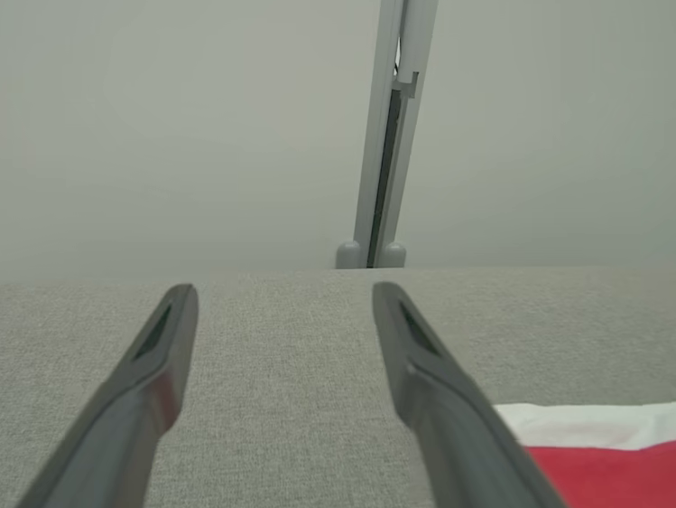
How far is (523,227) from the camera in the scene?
2.604 ft

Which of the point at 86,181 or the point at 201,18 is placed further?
the point at 86,181

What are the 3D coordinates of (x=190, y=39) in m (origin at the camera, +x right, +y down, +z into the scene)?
(-0.193, -0.283, 0.571)

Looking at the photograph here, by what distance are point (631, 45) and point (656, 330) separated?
20.17 inches

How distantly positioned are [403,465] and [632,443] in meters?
0.121

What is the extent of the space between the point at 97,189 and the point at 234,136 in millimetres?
222

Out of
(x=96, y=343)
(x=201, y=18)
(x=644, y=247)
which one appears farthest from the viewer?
(x=644, y=247)

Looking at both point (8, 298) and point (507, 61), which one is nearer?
point (8, 298)

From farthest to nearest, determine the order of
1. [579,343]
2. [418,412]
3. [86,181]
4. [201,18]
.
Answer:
[86,181], [201,18], [579,343], [418,412]

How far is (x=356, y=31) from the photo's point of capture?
1.992 feet

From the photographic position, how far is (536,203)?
0.774 meters

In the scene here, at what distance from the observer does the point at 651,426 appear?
0.249 m

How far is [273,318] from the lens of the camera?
0.330m

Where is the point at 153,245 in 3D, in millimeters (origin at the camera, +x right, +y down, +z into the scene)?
(-297, -15, 695)

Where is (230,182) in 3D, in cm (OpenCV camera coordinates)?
(-16.4, -11.1, 67.1)

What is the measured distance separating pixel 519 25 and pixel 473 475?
0.704 m

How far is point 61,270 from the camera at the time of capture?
68.1 cm

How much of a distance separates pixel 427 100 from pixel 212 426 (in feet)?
1.869

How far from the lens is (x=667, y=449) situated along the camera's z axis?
9.21 inches

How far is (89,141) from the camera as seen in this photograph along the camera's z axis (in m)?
0.603

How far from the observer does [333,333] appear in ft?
1.037

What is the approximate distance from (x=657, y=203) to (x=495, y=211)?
0.972 feet
